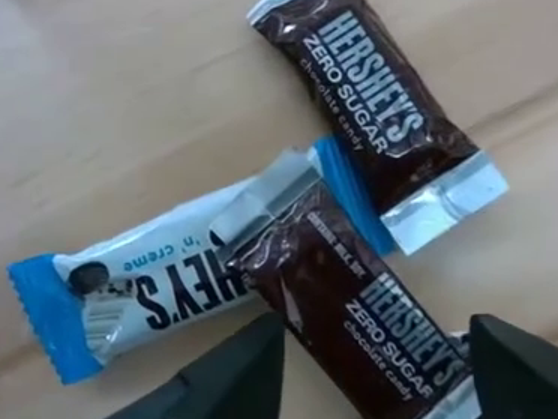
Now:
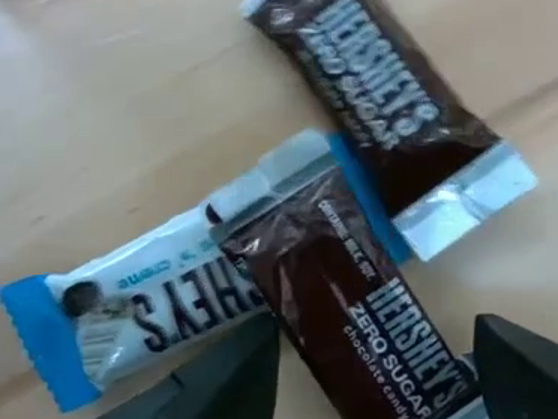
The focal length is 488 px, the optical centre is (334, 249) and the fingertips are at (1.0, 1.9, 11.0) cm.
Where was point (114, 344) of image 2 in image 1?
[118, 321]
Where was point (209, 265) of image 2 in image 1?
[210, 251]
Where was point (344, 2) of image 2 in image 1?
[344, 18]
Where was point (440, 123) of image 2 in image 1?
[425, 132]
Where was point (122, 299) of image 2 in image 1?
[127, 280]
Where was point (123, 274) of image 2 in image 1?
[129, 257]
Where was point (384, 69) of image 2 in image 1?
[378, 81]
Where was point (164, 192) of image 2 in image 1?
[166, 183]
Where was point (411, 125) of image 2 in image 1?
[399, 132]
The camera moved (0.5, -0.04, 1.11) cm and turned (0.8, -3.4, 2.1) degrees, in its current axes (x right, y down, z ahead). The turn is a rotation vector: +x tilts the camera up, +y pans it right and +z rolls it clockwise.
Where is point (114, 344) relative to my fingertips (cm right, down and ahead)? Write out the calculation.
Match in image 1: (118, 321)
Lens distortion: small
With the camera's turn undone = (118, 321) rotated by (-0.8, 3.4, -2.1) degrees = (154, 333)
Shift in x = 154 - 114 = 40 px
Pixels from centre = 154 - 334 = -180 px
Depth = (focal length * move right - pixels from centre * move ahead) / shift = (488 * 0.5 - (-180) * 1.11) / 40 = (244 - (-199.8)) / 40 = 443.8 / 40 = 11.1 cm
Right of the camera = (x - centre x) * depth / focal length = (114 - 334) * 11.1 / 488 = -5.0 cm
Down from the camera = (y - centre y) * depth / focal length = (344 - 249) * 11.1 / 488 = 2.2 cm
From the fingertips = (right, down, depth) - fingertips = (-5.0, 2.2, 11.1) - (1.0, 1.9, 11.0) = (-6.0, 0.3, 0.1) cm
Would closing now pinch that exact spot? no
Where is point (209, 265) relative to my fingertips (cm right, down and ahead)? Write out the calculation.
Match in image 1: (210, 251)
Lens distortion: small
With the camera's turn undone = (210, 251) rotated by (-0.8, 3.4, -2.1) degrees = (241, 262)
Shift in x = 241 - 209 = 32 px
Pixels from centre = 241 - 334 = -93 px
Depth = (focal length * move right - pixels from centre * move ahead) / shift = (488 * 0.5 - (-93) * 1.11) / 32 = (244 - (-103.23)) / 32 = 347.23 / 32 = 10.9 cm
Right of the camera = (x - centre x) * depth / focal length = (209 - 334) * 10.9 / 488 = -2.8 cm
Down from the camera = (y - centre y) * depth / focal length = (265 - 249) * 10.9 / 488 = 0.4 cm
From the fingertips = (right, down, depth) - fingertips = (-2.8, 0.4, 10.9) - (1.0, 1.9, 11.0) = (-3.8, -1.5, -0.1) cm
Would closing now pinch that exact spot? maybe
